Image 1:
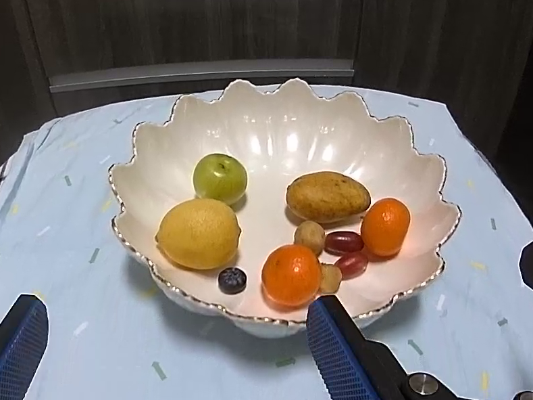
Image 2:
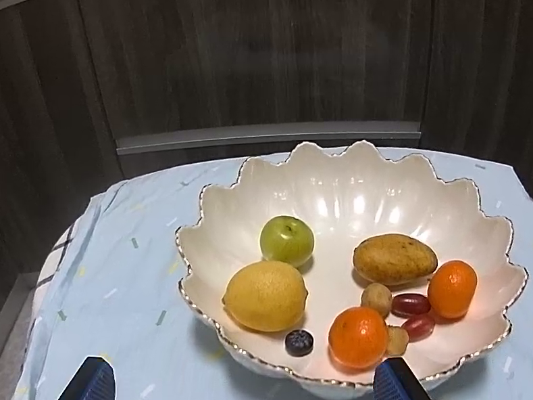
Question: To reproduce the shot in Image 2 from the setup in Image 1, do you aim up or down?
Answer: up

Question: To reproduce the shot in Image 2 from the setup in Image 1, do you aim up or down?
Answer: up

